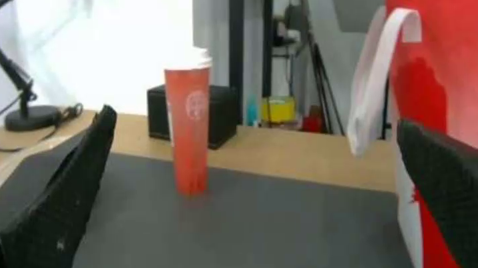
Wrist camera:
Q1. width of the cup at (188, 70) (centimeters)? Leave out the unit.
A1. 6.8

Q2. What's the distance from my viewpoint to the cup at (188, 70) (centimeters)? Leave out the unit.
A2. 51.9

